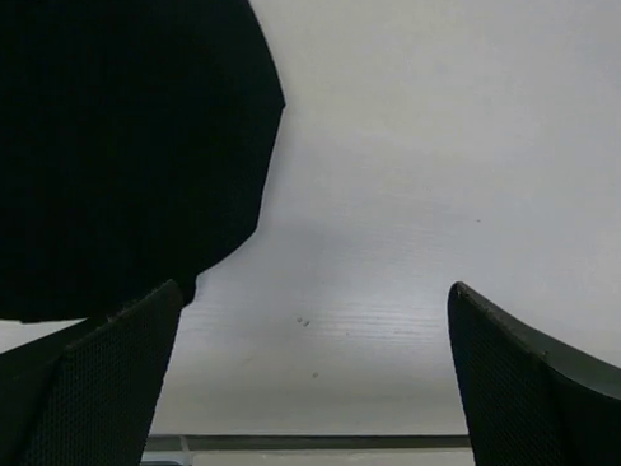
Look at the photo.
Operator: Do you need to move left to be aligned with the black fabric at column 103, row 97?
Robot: yes
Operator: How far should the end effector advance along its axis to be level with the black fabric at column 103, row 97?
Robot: 14.6 cm
